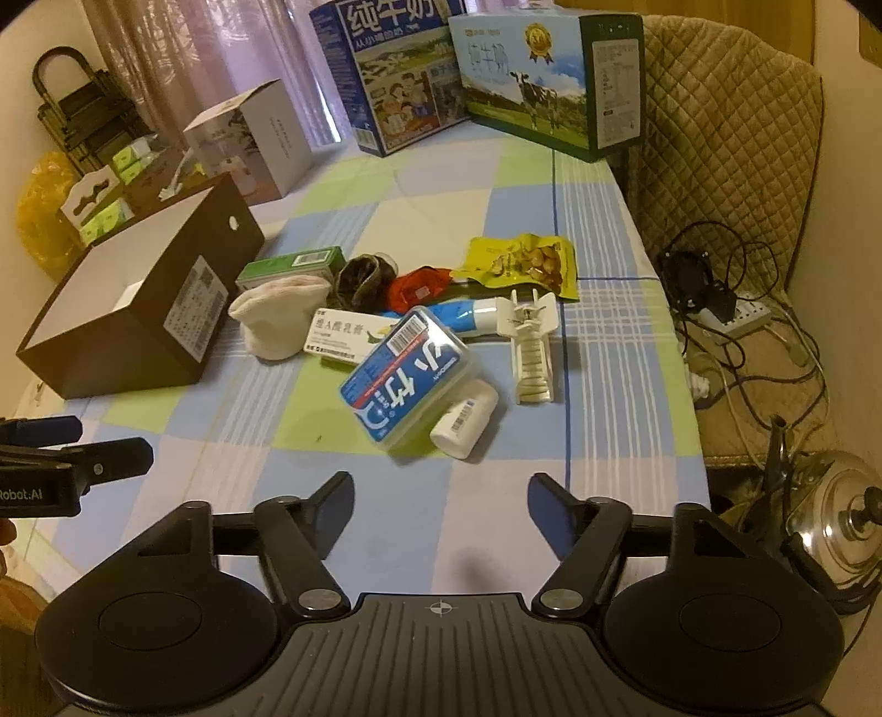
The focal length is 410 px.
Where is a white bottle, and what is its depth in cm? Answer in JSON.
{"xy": [463, 422], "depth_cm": 24.6}
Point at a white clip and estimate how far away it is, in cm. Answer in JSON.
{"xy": [532, 342], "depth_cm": 26.2}
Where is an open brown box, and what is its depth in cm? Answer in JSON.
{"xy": [138, 309], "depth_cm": 28.7}
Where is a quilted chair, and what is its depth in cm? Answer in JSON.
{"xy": [728, 111], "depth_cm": 43.7}
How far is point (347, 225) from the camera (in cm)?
46.8
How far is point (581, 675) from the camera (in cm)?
4.1
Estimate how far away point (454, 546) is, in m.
0.226
